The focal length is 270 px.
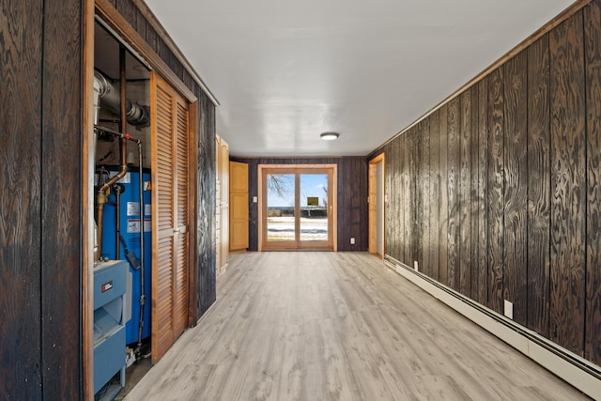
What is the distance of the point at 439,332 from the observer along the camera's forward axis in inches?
96.6

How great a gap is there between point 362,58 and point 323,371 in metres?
2.40

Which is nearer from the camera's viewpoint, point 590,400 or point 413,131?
point 590,400

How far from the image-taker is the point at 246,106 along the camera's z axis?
3.26m

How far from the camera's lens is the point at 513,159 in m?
2.20

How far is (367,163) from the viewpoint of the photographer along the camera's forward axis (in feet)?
21.4

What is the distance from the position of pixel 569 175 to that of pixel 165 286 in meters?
2.94

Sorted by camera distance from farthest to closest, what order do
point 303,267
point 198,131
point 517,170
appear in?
point 303,267
point 198,131
point 517,170

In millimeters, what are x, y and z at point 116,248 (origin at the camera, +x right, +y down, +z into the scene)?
(-1328, 346, 1943)

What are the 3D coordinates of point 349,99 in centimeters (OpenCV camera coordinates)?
(56, -115, 304)

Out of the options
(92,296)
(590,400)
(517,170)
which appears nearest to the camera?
(92,296)

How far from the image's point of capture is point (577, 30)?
167cm

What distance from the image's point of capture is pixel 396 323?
2.64m

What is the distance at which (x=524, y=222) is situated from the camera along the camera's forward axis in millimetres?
2084

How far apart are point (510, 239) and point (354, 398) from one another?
5.80ft

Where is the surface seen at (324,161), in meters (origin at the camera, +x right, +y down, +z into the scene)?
(0.59, -0.94, 6.57)

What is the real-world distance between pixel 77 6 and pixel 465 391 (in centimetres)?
289

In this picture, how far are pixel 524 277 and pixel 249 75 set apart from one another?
9.30 feet

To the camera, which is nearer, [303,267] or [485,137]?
[485,137]

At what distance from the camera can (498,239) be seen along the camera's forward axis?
236 cm

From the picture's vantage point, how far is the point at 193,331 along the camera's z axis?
246cm

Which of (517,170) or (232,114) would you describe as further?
(232,114)

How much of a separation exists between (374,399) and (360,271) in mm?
3114
